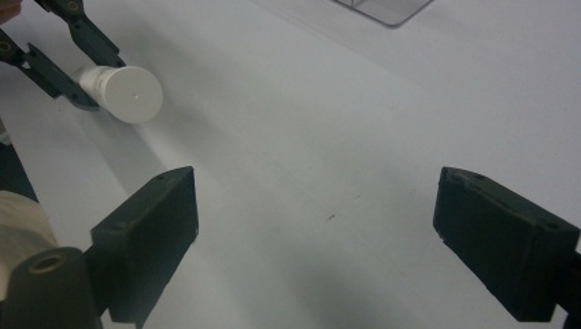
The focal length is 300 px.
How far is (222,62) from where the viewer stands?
231mm

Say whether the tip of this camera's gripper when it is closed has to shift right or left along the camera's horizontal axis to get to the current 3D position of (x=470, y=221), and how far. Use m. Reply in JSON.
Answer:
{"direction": "right", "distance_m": 0.038}

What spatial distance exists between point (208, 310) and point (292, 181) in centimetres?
7.7

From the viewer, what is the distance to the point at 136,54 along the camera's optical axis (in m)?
0.251

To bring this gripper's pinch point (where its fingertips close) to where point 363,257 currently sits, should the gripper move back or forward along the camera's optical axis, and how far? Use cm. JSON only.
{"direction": "forward", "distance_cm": 3.2}

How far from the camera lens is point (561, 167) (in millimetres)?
153

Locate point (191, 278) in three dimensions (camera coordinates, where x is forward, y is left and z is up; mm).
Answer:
(150, 50, -58)

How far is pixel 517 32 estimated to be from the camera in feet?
0.677

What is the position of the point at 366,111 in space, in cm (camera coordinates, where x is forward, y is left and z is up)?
(18.9, -4.9, 3.3)

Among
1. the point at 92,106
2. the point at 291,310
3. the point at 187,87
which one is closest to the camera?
the point at 291,310

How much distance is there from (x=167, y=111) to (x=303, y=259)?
0.466ft

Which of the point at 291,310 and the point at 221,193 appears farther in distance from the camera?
the point at 221,193

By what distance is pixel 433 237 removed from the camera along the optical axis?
0.144 metres

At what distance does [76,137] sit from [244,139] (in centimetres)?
12.5

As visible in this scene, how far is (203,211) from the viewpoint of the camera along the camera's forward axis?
168 millimetres

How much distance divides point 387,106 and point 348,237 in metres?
0.089

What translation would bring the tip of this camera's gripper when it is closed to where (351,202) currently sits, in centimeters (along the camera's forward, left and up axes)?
(4.7, -2.4, -1.4)

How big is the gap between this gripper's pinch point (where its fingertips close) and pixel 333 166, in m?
0.062

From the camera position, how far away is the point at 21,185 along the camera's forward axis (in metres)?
0.207

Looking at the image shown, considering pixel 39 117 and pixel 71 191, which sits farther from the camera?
pixel 39 117

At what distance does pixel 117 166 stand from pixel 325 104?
5.56 inches

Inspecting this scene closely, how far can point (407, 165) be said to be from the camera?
6.52 inches

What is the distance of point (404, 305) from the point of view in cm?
13.1

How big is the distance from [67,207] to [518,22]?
1.071ft

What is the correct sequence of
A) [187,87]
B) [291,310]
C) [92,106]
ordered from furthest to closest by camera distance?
[187,87] → [92,106] → [291,310]

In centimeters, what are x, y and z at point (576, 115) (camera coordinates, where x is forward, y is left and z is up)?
(16.7, -16.2, 2.7)

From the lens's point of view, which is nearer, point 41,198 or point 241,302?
point 241,302
